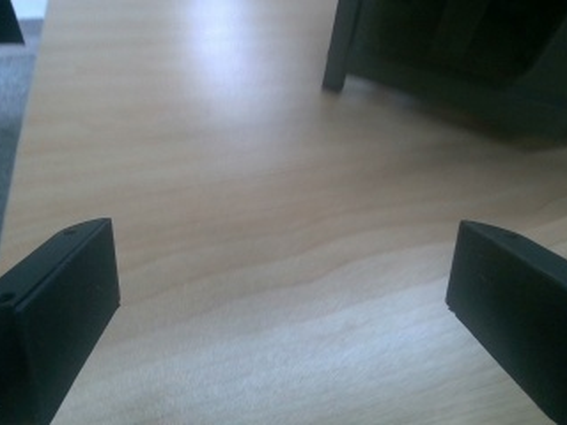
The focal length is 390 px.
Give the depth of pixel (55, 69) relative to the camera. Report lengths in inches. It's about 12 inches away.
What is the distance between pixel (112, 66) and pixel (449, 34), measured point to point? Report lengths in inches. Just about 10 inches.
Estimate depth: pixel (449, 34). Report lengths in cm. Its depth is about 28 centimeters.
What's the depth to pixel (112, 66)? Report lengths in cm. Approximately 31 centimeters.
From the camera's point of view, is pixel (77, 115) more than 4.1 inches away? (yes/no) Yes.
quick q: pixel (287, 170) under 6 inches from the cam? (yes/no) No.
